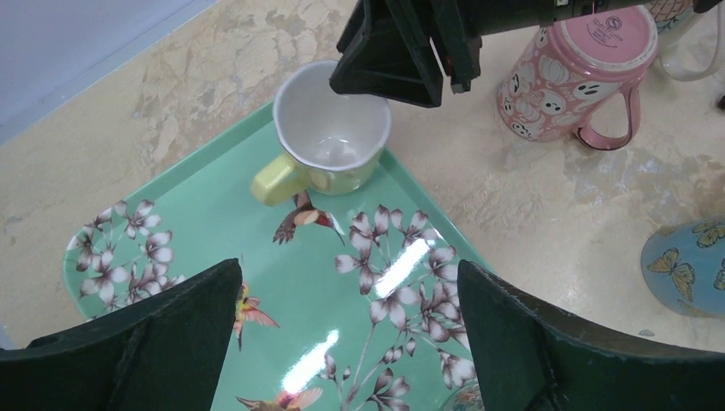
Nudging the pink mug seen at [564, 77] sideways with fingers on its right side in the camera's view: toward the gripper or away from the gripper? toward the gripper
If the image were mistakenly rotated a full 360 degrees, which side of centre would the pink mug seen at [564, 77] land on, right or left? right
